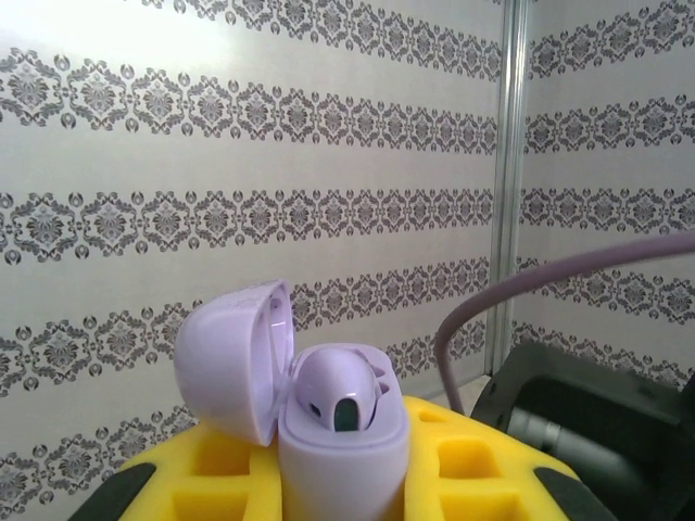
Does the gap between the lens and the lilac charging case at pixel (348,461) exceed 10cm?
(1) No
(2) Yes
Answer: 1
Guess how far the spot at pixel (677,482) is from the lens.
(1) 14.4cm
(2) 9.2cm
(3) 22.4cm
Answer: 1
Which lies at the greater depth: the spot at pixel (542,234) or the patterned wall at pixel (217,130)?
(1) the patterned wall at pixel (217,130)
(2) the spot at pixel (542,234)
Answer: 2
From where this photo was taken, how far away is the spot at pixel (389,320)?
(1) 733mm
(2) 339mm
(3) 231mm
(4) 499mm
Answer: 1
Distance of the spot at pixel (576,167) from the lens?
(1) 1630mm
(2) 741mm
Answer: 2
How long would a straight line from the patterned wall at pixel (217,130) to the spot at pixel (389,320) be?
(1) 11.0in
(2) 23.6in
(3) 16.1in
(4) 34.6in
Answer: 3
